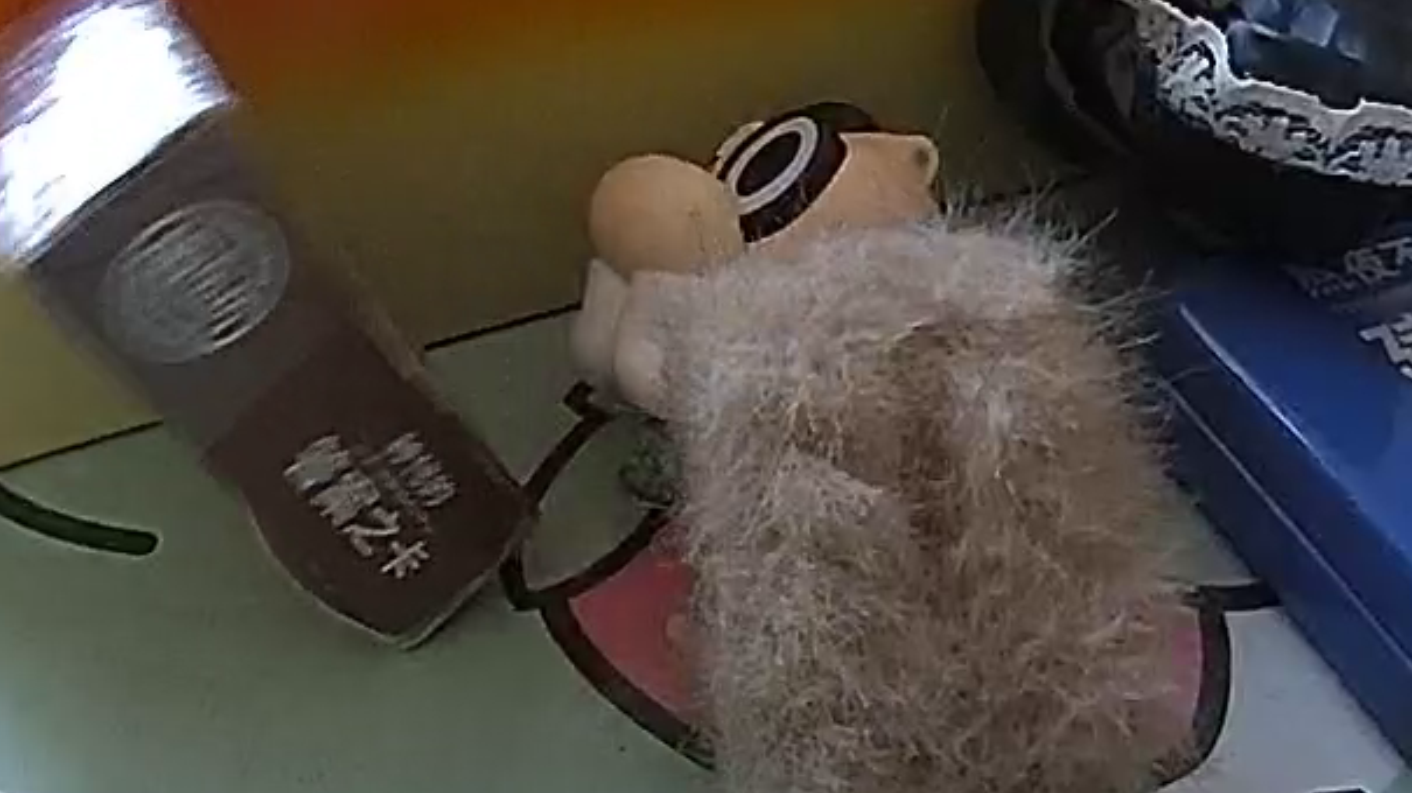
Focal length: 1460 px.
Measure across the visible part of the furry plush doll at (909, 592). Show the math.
Actual span ~ 3.2 cm
Edges: (691, 639), (1173, 537)
Span in the image = sqrt((1173 - 691)**2 + (639 - 537)**2) = 493 px
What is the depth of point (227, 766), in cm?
11.0
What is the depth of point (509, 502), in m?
0.12
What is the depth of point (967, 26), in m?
0.15
